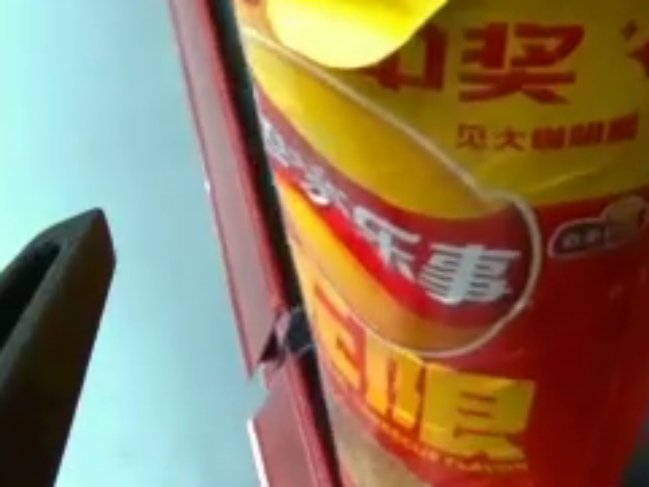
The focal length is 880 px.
pixel (x=28, y=103) camera depth	73.4 in
front-most of pixel (x=583, y=95), pixel (x=135, y=278)	Pixel (x=583, y=95)
point-to-point distance pixel (x=90, y=456)–pixel (x=28, y=103)	33.0 in
